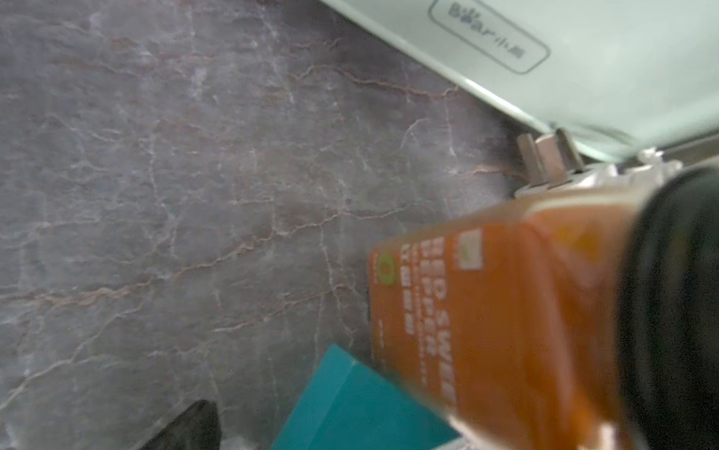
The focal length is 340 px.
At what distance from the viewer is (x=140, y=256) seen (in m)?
0.105

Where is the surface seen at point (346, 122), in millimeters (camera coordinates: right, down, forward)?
(-5, -36, 129)

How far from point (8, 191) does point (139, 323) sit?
0.049 m

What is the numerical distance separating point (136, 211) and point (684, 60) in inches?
6.36

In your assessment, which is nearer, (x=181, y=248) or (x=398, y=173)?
(x=181, y=248)

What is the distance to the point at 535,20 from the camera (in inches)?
3.62

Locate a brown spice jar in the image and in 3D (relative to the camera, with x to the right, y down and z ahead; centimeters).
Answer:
(498, 337), at (2.2, 1.7, 5.2)

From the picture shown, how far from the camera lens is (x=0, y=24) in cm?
10.3

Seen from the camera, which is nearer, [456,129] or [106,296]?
[106,296]

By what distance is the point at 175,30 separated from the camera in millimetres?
116

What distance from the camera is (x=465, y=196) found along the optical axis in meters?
0.140

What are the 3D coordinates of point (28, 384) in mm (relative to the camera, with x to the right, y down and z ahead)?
(-88, 40, 95)

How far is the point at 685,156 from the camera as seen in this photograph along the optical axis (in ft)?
0.371

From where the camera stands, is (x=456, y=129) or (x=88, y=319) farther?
(x=456, y=129)

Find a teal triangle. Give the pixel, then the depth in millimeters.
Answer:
[346,435], 86 millimeters

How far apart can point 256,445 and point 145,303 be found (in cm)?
5.4

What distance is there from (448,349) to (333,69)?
0.345 feet

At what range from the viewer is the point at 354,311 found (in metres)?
0.121

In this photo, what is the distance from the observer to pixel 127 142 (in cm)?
10.8
